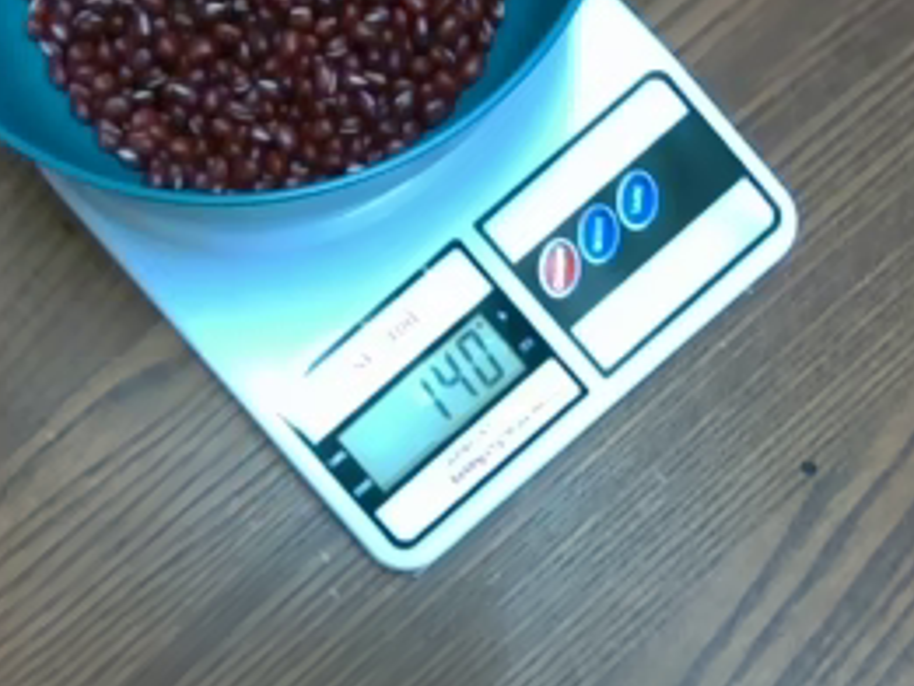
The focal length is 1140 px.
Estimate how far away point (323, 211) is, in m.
0.294
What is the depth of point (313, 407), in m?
0.312
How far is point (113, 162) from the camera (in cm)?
29.1
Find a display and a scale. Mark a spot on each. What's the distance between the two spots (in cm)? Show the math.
Display: at (464, 376), depth ≈ 31.4 cm
Scale: at (432, 309), depth ≈ 31.2 cm
Difference in the image plane ≈ 2.0 cm
Depth difference = 31.4 − 31.2 = 0.2 cm
Straight-line distance = √(difference in the image plane² + depth difference²) = √(2.0² + 0.2²) = 2.0 cm
